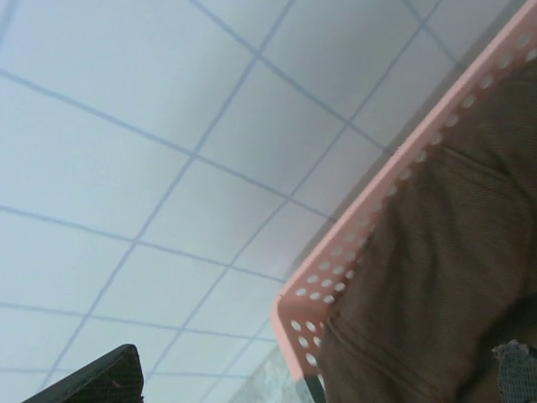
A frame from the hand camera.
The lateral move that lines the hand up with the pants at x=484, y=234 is 8.1cm to the right.
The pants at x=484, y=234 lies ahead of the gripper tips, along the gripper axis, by 9.5cm.
